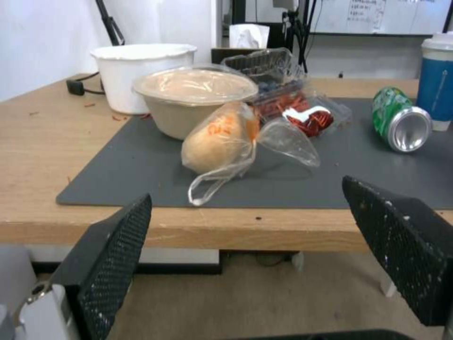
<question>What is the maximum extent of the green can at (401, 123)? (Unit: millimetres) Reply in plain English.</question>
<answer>118 millimeters, roughly.</answer>
